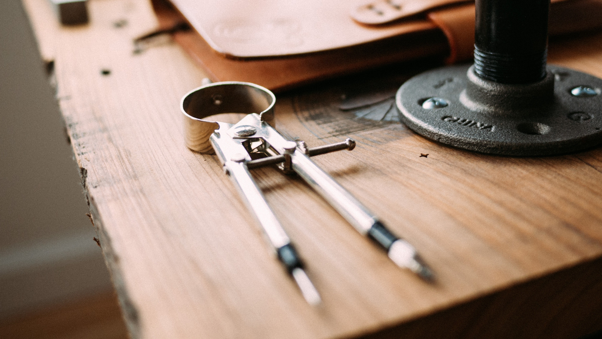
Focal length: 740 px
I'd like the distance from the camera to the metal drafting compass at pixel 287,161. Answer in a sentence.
Relative to the camera, the metal drafting compass at pixel 287,161 sits at a depth of 23.9 centimeters.
